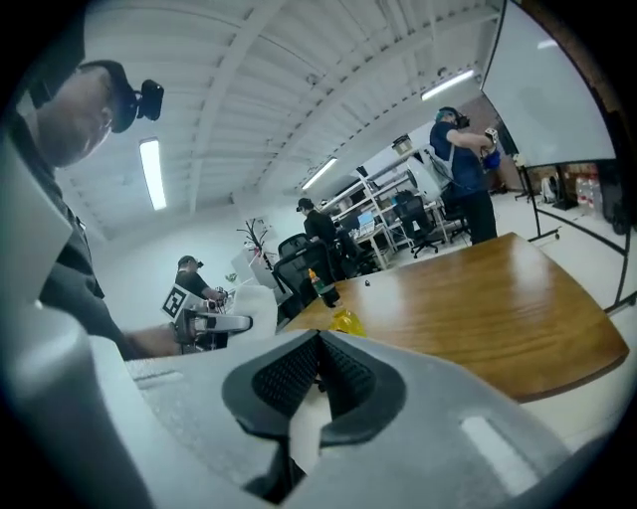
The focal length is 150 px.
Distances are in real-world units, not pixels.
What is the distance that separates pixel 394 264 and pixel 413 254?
44.3 centimetres

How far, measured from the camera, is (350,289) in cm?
76.3

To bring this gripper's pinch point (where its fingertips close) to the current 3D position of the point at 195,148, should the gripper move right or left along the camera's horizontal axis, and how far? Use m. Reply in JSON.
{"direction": "left", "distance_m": 1.537}

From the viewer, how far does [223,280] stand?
248.3 cm

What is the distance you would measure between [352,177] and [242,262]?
4.195 meters

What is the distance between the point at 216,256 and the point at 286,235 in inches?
64.47

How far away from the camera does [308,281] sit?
1.322m

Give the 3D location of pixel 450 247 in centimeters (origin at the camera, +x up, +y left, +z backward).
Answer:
(12.7, -213.0, -200.1)

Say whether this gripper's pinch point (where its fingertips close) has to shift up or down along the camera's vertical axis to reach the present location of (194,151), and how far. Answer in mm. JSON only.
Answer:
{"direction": "up", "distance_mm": 1367}

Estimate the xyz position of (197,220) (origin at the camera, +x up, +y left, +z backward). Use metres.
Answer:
(0.685, 2.406, -2.465)

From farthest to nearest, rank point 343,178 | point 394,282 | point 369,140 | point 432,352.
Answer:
point 343,178 > point 369,140 > point 394,282 > point 432,352

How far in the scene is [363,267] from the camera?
2772 mm

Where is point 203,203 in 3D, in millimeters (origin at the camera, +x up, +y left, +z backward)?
(1085, 2436, -2623)

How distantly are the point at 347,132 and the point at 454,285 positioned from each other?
3.762 m

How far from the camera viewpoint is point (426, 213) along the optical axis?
214.5 centimetres

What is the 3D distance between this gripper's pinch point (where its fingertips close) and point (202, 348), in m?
0.257

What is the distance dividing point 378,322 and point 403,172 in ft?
12.403

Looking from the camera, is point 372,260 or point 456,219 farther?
point 372,260

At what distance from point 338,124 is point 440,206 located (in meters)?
2.483

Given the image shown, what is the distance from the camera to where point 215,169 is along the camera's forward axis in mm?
2095

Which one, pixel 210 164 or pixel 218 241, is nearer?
pixel 210 164

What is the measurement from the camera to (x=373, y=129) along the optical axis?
283.4 cm

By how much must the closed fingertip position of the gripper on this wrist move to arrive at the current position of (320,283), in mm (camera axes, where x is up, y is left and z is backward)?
(-112, -16, -737)

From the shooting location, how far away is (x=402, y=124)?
2.646m

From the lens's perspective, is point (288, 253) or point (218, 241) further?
point (218, 241)

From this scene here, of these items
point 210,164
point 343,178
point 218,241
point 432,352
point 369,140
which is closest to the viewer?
point 432,352

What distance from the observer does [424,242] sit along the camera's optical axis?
2.405 m
